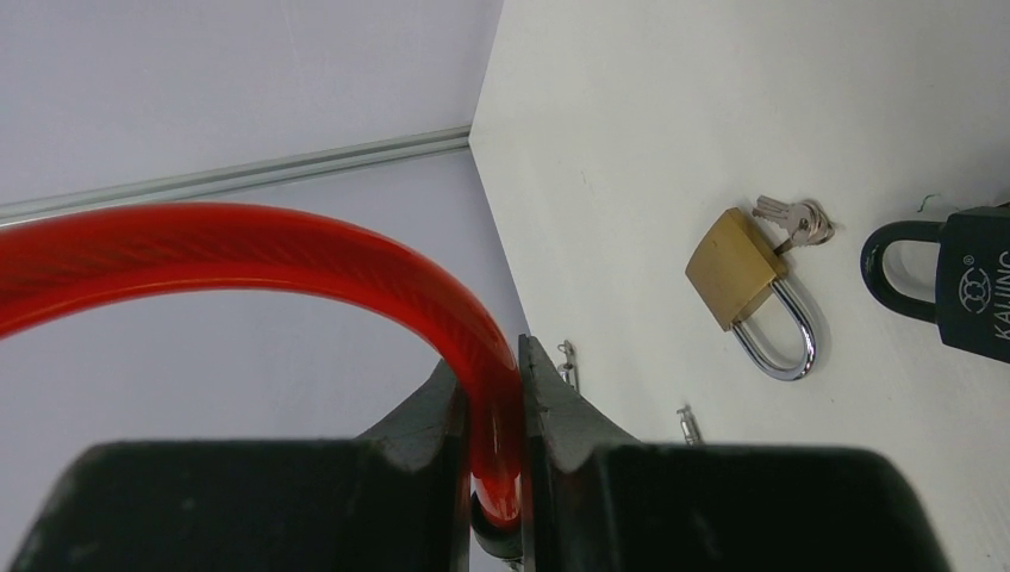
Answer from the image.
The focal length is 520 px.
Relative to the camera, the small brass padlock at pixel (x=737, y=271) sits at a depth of 30.7 cm.
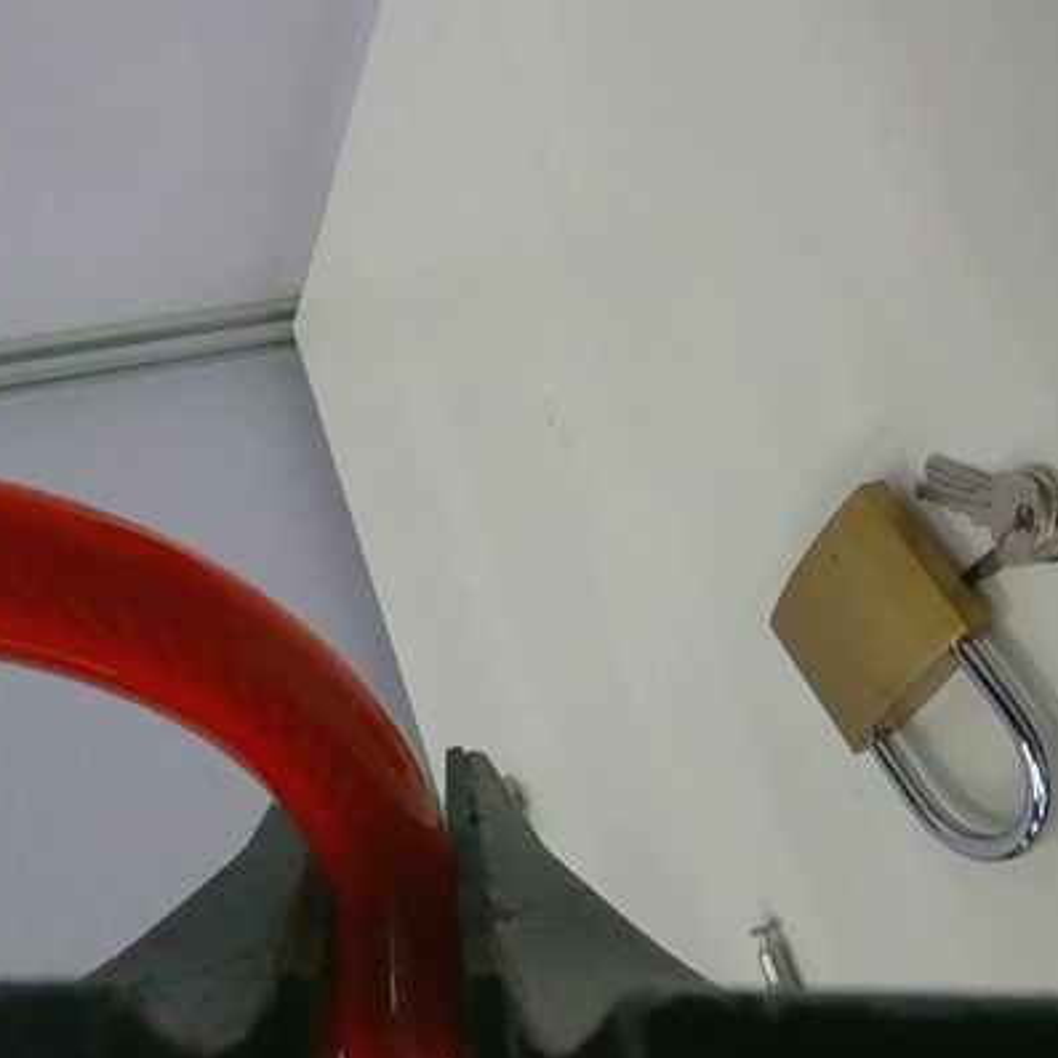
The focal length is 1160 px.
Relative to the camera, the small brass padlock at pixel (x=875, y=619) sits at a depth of 31.7 cm.
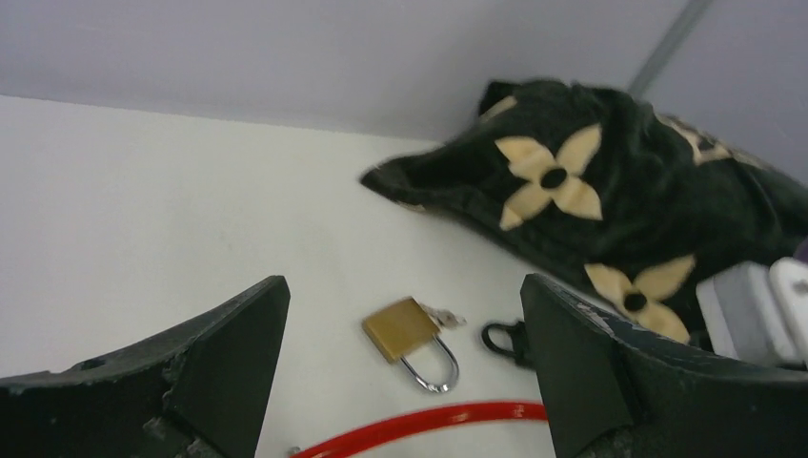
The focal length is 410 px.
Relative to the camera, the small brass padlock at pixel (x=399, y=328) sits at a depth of 39.9 cm.
